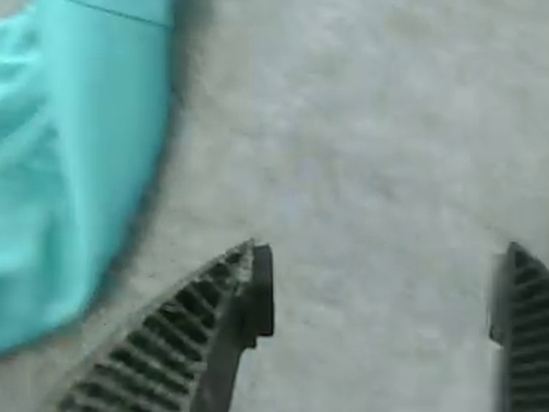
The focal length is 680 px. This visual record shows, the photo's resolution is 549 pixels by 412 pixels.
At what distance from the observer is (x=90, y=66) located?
0.748ft

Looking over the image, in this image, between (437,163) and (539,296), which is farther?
(437,163)

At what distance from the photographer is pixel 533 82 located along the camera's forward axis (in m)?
0.23

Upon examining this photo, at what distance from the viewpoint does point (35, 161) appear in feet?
0.78

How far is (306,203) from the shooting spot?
234 millimetres

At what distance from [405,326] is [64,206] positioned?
0.12 metres

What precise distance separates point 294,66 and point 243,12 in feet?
0.09

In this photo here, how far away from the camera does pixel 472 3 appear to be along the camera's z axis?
230 mm

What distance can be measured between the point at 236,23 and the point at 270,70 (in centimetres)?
2.1

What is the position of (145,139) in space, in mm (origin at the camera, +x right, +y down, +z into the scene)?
(-44, -23, 235)

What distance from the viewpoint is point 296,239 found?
234 millimetres

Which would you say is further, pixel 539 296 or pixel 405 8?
pixel 405 8

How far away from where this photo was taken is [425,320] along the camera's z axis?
0.753 feet

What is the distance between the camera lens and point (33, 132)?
0.780 ft

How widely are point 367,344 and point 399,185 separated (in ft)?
0.18

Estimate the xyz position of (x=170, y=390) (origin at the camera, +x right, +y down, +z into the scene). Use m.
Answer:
(-0.014, 0.025, 0.096)

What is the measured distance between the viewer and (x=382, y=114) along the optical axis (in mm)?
232

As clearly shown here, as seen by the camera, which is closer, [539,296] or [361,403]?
[539,296]

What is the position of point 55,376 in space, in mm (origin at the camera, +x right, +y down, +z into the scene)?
(-75, 58, 241)

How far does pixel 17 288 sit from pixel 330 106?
0.12 meters
